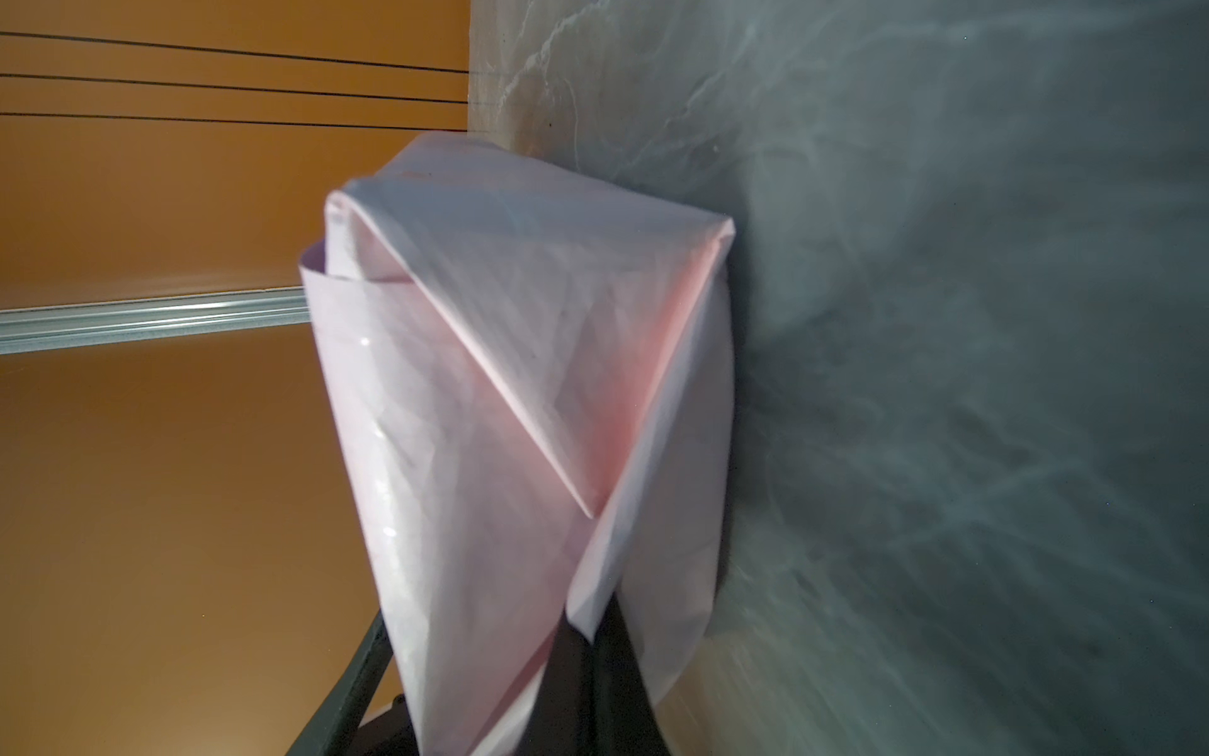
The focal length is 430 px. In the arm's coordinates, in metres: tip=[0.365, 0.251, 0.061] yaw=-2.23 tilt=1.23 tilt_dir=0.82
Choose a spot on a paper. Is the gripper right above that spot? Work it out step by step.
Paper: pixel (518, 303)
Going straight down, the gripper lands at: (638, 591)
Error right in the picture ≈ -0.007 m
Error up in the picture ≈ 0.063 m
Picture right, in the arm's axes = (cos(yaw), sin(yaw)) = (cos(-2.23), sin(-2.23)) = (-0.612, -0.790)
Picture up, in the arm's axes = (-sin(yaw), cos(yaw)) = (0.790, -0.612)
Move = error right · picture right + error up · picture up = -0.007 · (-0.612, -0.790) + 0.063 · (0.790, -0.612) = (0.054, -0.033) m
New position = tip + move = (0.365, 0.251) + (0.054, -0.033) = (0.419, 0.218) m
Distance to move = √(0.054² + (-0.033)²) = 0.063 m
Lined up (within 0.02 m)? 0.063 ≥ 0.02, so no
